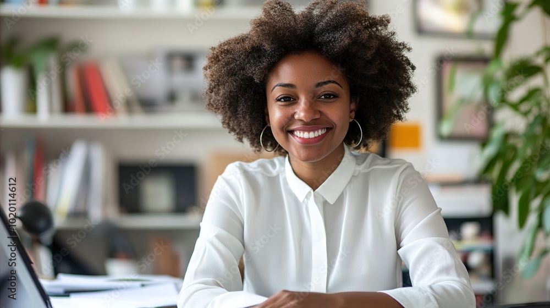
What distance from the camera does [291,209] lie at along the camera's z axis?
1.24m

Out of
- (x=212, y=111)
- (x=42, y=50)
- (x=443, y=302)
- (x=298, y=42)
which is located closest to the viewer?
(x=443, y=302)

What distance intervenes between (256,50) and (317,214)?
1.27 feet

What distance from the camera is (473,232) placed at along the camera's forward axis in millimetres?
2775

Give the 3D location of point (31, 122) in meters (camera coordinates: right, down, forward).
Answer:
(-1.15, -0.15, 2.63)

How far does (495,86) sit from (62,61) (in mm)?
1970

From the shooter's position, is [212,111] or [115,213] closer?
[212,111]

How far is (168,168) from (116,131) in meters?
0.35

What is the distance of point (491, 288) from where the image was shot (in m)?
2.76

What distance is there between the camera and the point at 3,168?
105 inches

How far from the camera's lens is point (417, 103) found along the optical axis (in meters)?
2.83

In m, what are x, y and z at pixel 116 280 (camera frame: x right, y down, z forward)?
(-0.38, 0.30, 1.34)

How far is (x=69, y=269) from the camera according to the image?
7.15ft

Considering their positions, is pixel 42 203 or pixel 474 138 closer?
pixel 42 203

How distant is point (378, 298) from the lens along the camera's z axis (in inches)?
38.4

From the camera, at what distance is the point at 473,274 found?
109 inches

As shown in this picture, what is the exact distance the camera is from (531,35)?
2.81 meters

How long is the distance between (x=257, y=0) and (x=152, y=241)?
1.32m

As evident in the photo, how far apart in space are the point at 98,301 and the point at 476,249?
2.09 meters

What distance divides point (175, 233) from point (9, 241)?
1979mm

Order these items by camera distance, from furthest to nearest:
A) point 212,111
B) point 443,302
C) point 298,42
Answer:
point 212,111 > point 298,42 > point 443,302

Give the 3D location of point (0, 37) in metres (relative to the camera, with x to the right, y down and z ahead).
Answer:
(-1.36, -0.57, 2.76)
